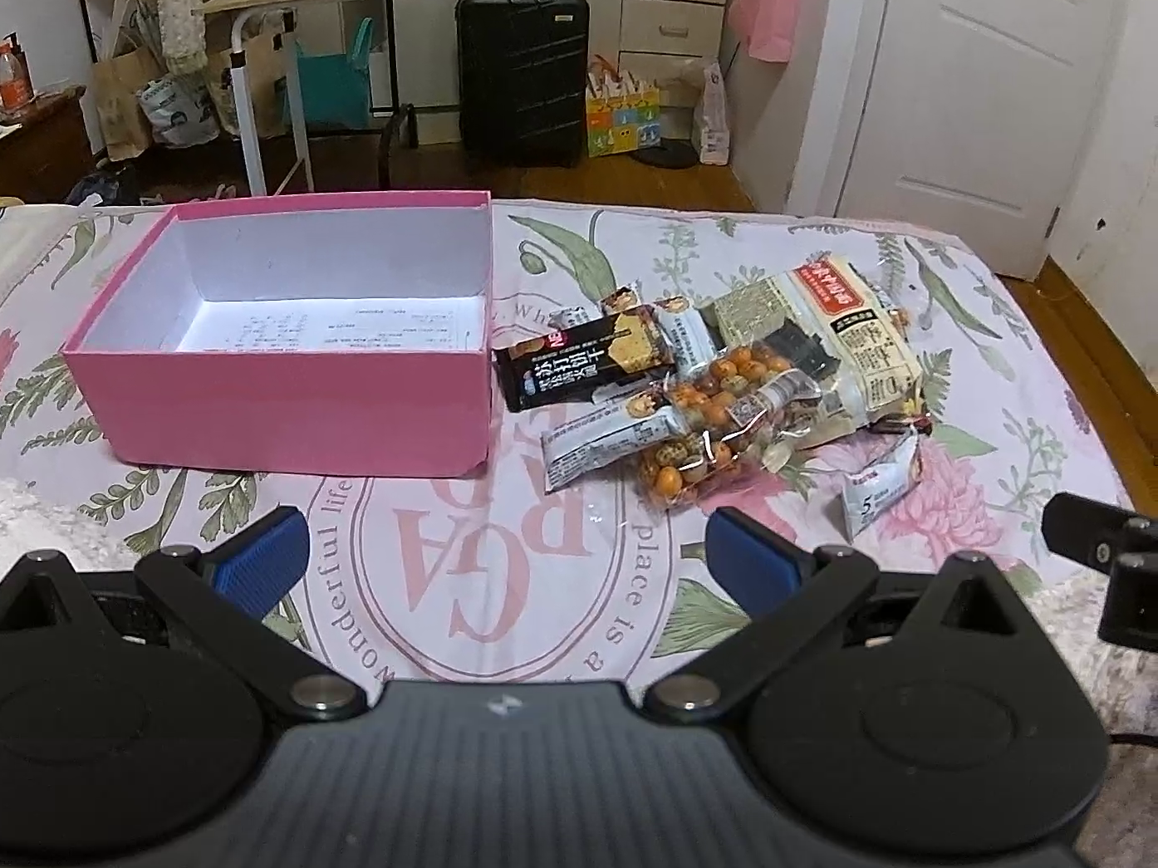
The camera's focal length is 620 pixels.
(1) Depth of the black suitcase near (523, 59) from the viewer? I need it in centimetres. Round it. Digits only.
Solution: 156
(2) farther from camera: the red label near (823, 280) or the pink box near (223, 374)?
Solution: red label
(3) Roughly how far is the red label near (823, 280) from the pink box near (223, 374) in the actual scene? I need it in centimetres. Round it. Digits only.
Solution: 46
